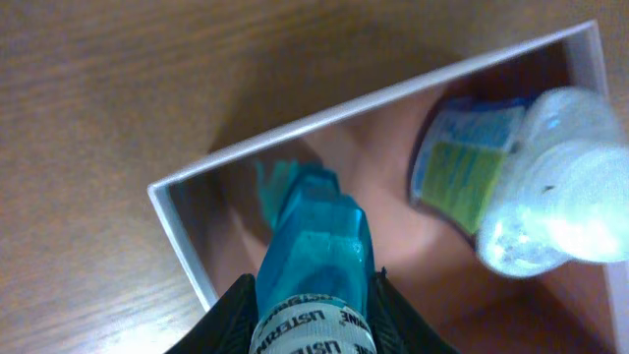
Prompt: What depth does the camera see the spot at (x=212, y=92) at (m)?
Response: About 0.211 m.

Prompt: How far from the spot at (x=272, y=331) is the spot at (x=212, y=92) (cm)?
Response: About 17.6 cm.

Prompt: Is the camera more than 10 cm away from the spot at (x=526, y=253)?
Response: Yes.

